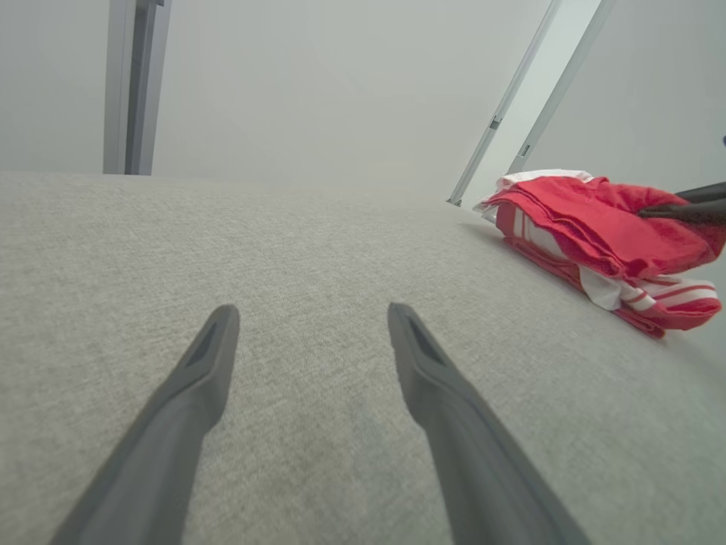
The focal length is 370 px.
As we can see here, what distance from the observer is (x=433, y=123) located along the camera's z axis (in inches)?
37.79

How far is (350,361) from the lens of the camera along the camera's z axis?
0.143 m

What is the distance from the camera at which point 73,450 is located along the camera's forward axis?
75 mm

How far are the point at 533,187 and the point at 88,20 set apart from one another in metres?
0.501

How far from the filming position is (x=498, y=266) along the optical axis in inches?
13.05

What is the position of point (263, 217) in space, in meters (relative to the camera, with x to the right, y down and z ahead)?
(-0.063, -0.035, 0.233)

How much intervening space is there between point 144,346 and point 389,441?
0.083m

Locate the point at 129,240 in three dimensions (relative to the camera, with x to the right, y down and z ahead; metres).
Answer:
(-0.103, -0.015, 0.153)

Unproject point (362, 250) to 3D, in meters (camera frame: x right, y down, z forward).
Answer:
(-0.001, -0.014, 0.243)

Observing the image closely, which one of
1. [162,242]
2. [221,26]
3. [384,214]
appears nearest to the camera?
[162,242]

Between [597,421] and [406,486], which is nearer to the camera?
[406,486]

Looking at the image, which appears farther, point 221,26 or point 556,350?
point 221,26

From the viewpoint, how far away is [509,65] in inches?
41.15

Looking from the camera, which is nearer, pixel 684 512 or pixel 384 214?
pixel 684 512

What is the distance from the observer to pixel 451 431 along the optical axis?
0.069 m

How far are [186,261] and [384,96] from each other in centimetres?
72.9

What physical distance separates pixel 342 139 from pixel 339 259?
609 millimetres

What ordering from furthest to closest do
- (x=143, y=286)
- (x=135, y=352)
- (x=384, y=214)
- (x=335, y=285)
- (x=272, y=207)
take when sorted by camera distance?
(x=384, y=214) > (x=272, y=207) > (x=335, y=285) > (x=143, y=286) > (x=135, y=352)

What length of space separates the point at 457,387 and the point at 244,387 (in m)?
0.067

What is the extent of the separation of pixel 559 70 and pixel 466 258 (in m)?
1.010

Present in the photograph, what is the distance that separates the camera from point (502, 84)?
1076mm

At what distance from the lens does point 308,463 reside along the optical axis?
0.321 feet

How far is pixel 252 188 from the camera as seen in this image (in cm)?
27.5
